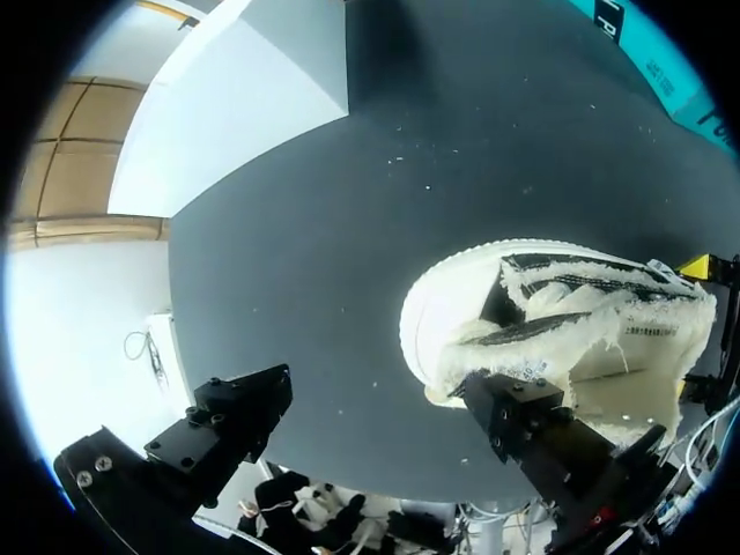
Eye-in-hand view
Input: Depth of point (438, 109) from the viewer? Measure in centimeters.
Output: 15.1
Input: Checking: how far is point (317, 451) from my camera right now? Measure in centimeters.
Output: 21.7
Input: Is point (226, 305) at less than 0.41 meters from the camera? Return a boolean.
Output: true
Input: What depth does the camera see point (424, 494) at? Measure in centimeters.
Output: 17.8
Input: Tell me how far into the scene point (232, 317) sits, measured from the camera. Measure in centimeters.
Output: 24.2
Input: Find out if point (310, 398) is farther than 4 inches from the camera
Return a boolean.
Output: true
